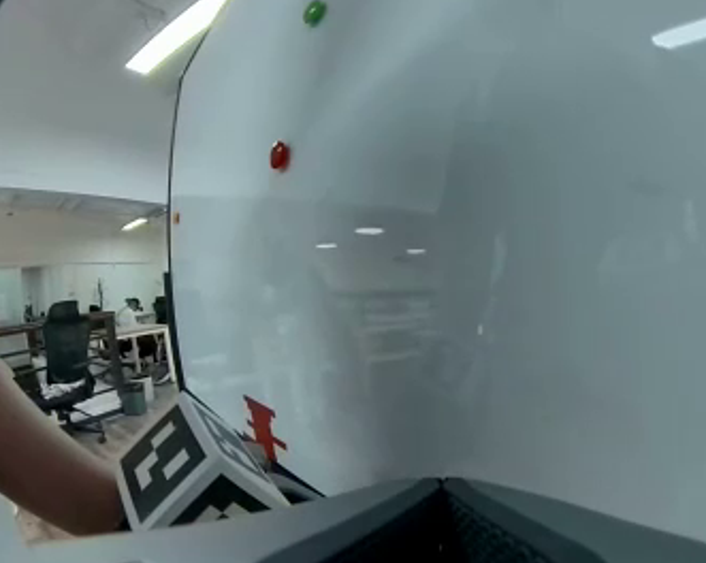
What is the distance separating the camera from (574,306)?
0.453ft

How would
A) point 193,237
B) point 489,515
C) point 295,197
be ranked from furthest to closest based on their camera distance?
point 193,237 > point 295,197 > point 489,515

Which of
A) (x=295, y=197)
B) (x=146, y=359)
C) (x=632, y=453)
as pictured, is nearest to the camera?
(x=632, y=453)

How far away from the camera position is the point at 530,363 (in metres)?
0.158

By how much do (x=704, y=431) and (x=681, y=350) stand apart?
44mm

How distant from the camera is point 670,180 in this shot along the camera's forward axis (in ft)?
0.327

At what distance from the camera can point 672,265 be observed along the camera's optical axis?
0.100 m

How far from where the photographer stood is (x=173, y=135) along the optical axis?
92.0 centimetres

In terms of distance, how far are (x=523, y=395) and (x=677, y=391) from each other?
3.32 inches

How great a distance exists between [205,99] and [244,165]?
0.340 meters

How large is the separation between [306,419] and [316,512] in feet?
0.975

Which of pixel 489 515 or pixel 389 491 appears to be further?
pixel 389 491

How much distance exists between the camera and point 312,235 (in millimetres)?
322

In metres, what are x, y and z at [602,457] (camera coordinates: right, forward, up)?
(0.129, 0.122, -0.095)

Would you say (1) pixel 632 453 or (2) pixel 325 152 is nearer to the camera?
(1) pixel 632 453

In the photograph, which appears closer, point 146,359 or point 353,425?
point 353,425

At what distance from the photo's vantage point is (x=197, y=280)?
2.187 feet

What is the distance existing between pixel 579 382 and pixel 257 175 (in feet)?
1.380

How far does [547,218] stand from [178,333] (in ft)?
3.114

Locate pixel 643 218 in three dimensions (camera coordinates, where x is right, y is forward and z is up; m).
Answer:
(0.132, 0.111, 0.034)

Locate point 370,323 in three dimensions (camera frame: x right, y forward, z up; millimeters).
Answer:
(13, 261, -33)

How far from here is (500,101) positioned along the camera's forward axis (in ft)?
0.553

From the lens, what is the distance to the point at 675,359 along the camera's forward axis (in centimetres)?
9.8
